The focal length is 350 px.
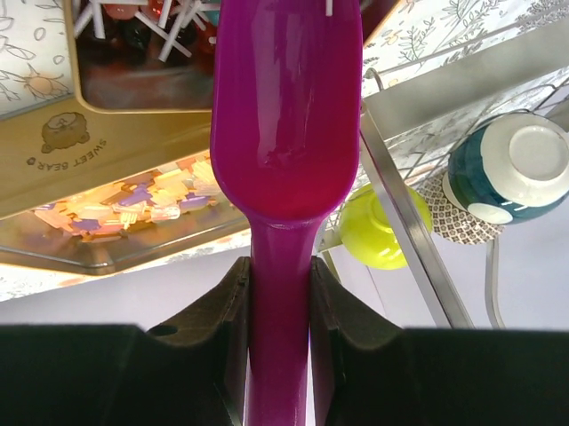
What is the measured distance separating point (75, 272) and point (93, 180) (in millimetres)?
168

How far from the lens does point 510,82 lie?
198 millimetres

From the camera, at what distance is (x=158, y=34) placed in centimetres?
14.8

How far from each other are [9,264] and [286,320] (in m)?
0.22

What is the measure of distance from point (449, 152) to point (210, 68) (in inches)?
12.28

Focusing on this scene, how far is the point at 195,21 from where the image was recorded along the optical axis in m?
0.15

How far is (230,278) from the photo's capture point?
112 mm

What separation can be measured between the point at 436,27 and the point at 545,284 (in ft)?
1.49

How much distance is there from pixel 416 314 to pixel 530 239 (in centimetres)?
29.2

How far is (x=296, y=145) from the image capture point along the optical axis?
0.12m

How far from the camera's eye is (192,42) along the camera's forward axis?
16.2cm

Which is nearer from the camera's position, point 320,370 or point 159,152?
point 320,370

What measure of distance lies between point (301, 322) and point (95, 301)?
58.1 centimetres

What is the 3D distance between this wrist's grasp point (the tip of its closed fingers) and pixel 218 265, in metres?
0.56

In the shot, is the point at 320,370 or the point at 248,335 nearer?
the point at 320,370

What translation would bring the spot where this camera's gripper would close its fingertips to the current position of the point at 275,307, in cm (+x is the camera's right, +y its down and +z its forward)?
(-0.2, 1.1, -3.3)

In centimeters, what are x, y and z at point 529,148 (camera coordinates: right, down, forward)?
(22.5, -6.3, 31.8)

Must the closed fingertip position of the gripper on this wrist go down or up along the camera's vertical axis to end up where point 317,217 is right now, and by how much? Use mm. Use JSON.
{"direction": "up", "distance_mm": 19}

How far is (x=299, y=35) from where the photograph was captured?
0.11m

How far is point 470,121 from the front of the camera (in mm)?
346

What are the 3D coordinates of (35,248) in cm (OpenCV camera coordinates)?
(-19.7, 2.5, 27.3)

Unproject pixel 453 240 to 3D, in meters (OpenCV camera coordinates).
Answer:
(0.219, 0.031, 0.450)

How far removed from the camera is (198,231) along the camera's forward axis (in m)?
0.36

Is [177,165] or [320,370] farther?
[177,165]

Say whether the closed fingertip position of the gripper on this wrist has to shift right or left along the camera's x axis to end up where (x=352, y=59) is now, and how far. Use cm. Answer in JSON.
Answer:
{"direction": "right", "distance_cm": 2.3}

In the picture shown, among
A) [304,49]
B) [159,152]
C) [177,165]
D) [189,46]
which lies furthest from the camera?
[177,165]

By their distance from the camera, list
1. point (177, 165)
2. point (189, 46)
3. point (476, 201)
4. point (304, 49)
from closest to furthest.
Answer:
point (304, 49) < point (189, 46) < point (177, 165) < point (476, 201)
